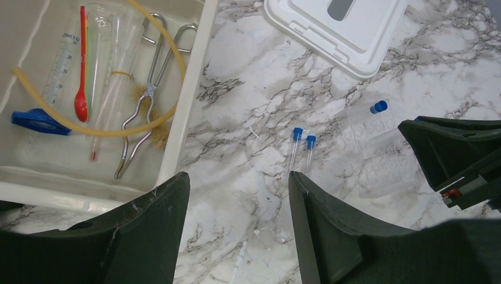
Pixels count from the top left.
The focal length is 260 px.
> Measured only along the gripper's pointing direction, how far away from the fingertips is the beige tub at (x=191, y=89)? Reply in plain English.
Depth-wise, along the approach, the beige tub at (x=191, y=89) lies in front of the fingers by 85 mm.
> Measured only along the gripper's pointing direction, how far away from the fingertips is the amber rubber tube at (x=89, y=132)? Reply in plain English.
Depth-wise, along the approach, the amber rubber tube at (x=89, y=132) lies in front of the fingers by 109 mm.
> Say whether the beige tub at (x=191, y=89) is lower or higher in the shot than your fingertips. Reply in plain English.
In the shot, the beige tub at (x=191, y=89) appears higher than the fingertips.
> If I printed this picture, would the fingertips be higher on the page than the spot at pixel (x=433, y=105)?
No.
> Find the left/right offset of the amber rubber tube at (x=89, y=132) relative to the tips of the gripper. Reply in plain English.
The arm's lateral step to align the jaws with the amber rubber tube at (x=89, y=132) is 171 mm left.
